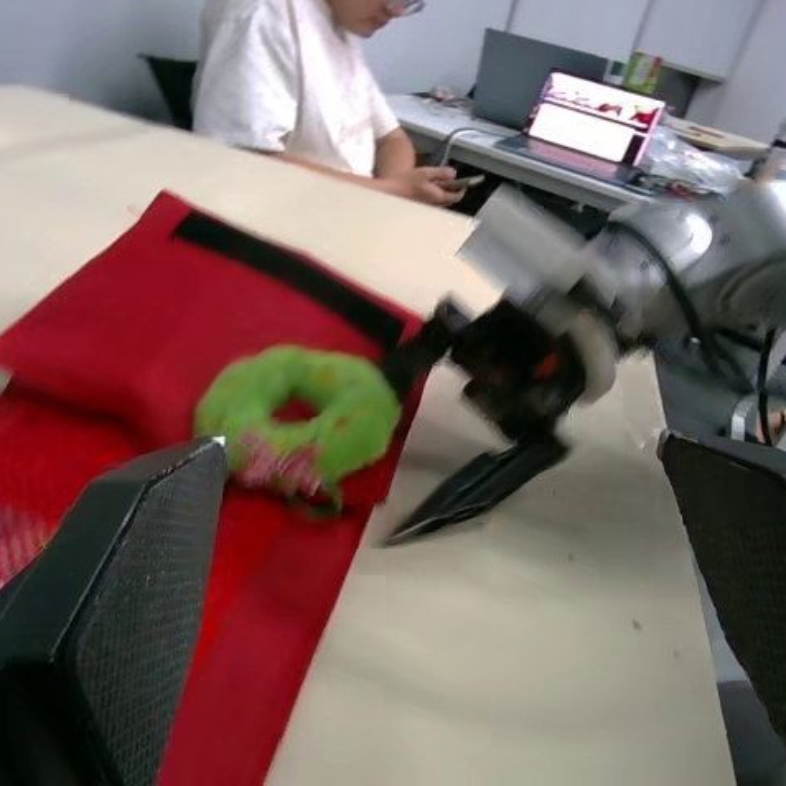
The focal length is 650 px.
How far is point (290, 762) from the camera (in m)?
0.174
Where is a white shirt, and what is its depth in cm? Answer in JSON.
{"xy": [284, 84], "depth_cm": 95.5}
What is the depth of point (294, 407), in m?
0.271
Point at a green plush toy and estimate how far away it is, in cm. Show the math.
Position in the image: (304, 457)
Endpoints: (203, 397), (389, 441)
Apparent size = √((389 - 203)² + (441 - 397)²) = 191 px
Physical size ≈ 7.6 cm
Distance = focal length × physical size / apparent size = 650 × 7.6 / 191 = 25.9 cm
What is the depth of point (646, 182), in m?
1.293
